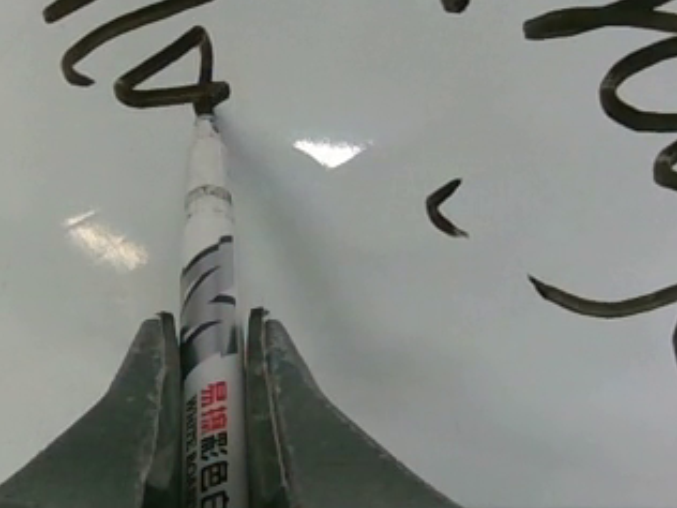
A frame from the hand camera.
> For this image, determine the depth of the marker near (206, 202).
about 158 millimetres
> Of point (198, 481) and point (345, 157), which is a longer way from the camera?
point (345, 157)
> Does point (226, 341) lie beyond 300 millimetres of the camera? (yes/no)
no
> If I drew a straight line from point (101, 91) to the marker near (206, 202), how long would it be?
about 50 millimetres
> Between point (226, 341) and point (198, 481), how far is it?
about 45 millimetres
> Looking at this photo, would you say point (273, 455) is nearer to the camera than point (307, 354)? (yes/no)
yes
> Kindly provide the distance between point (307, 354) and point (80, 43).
about 81 millimetres
